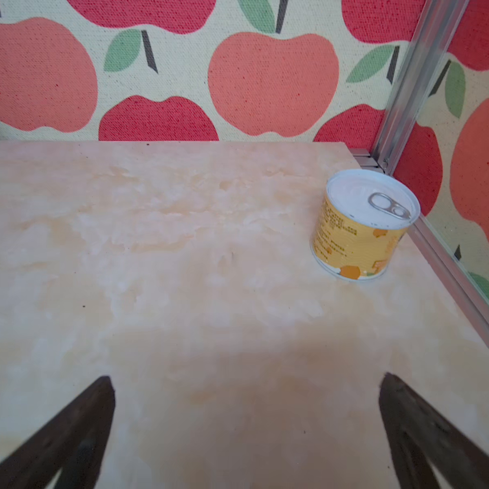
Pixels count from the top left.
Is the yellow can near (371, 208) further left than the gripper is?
no

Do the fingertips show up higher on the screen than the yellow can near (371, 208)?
no

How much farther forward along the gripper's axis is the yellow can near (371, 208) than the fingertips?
149 mm

